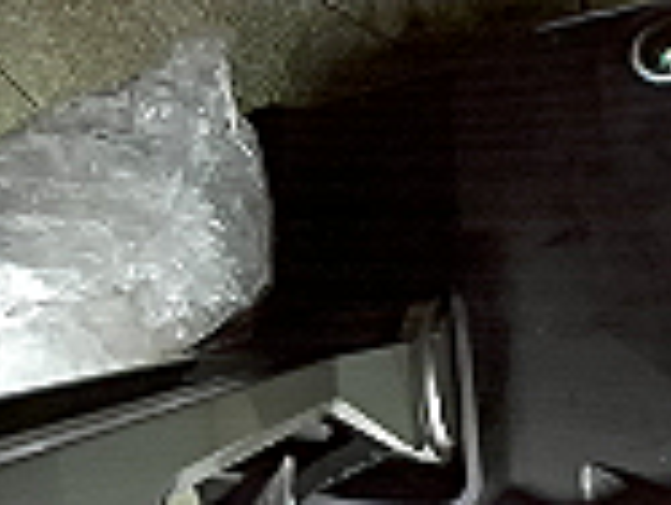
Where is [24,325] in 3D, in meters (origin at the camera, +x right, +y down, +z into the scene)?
(-0.171, 0.040, 0.283)

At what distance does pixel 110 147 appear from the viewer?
0.316 meters

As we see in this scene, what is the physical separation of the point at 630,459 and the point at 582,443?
0.111 ft

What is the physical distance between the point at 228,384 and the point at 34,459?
82 millimetres

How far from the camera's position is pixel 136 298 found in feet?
1.043

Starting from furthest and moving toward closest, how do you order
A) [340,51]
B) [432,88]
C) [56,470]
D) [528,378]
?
[340,51]
[432,88]
[528,378]
[56,470]

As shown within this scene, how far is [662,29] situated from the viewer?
356 millimetres

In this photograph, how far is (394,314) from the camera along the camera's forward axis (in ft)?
1.245

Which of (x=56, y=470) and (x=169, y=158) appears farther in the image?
(x=169, y=158)

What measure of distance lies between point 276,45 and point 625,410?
0.771 meters

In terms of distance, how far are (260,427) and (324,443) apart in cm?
9.3

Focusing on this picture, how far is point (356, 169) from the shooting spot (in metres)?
0.489

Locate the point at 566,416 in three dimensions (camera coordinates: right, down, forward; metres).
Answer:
(0.179, 0.127, 0.362)

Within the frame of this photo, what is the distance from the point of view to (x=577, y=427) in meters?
0.359

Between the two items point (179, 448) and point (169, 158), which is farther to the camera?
point (169, 158)

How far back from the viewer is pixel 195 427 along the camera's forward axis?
19.1cm

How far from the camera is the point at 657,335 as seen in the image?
1.120 ft

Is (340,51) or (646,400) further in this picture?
(340,51)

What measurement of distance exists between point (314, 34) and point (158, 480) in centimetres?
78.2

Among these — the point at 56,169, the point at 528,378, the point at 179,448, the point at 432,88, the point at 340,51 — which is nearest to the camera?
the point at 179,448

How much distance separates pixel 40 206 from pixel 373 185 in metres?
0.275

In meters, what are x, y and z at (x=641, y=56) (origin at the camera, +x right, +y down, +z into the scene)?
(0.241, -0.155, 0.363)

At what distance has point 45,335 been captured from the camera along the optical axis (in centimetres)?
28.4
